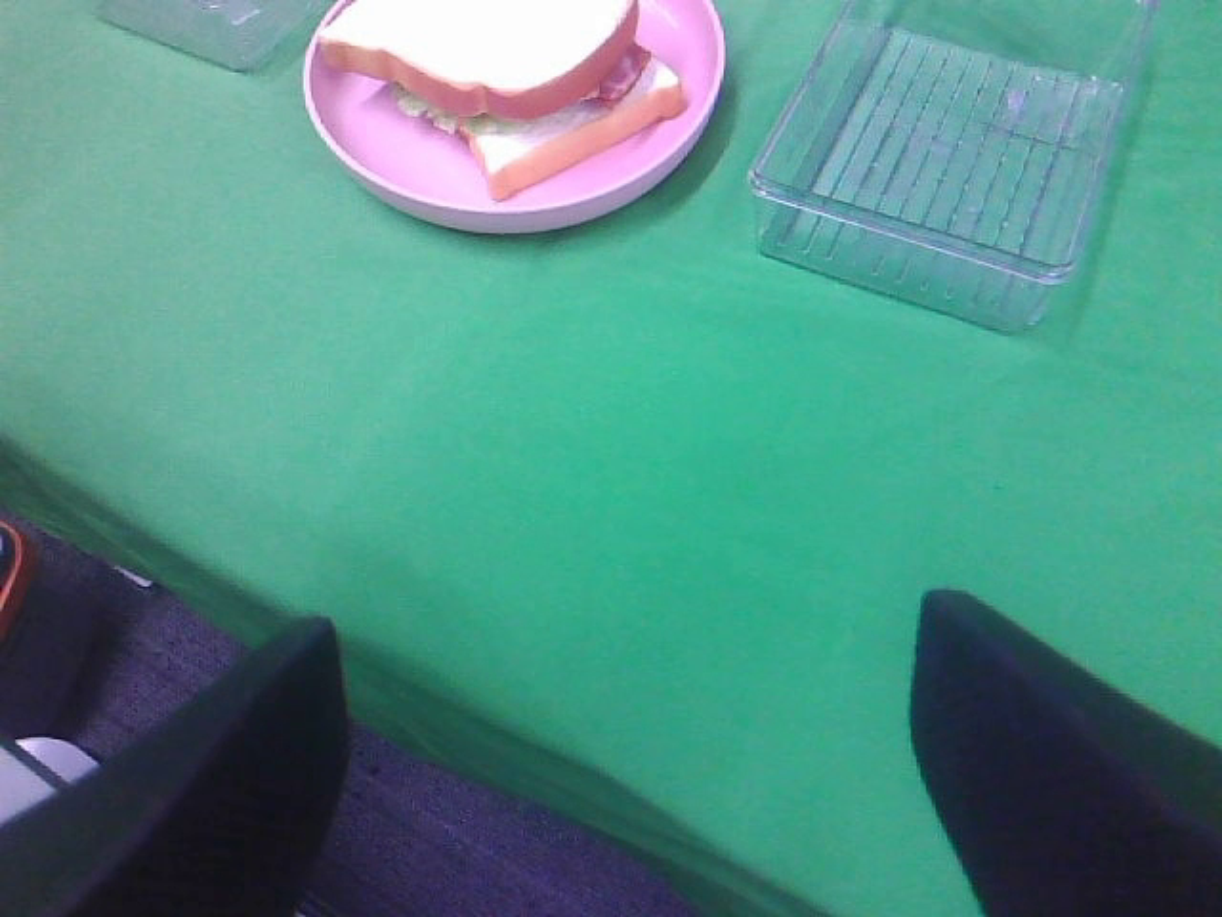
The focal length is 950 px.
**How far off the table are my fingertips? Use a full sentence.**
The tool tip's height over the table is 21.8 centimetres.

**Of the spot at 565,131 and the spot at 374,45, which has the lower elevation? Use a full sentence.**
The one that's lower is the spot at 565,131.

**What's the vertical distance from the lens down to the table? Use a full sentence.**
The lens's height over the table is 33.8 centimetres.

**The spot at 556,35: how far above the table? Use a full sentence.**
Measured up from the table, the spot at 556,35 is at 4.4 centimetres.

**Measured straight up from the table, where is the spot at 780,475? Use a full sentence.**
Relative to the table, the height of the spot at 780,475 is 0.0 centimetres.

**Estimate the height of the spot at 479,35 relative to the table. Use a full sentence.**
The spot at 479,35 is 4.2 centimetres above the table.

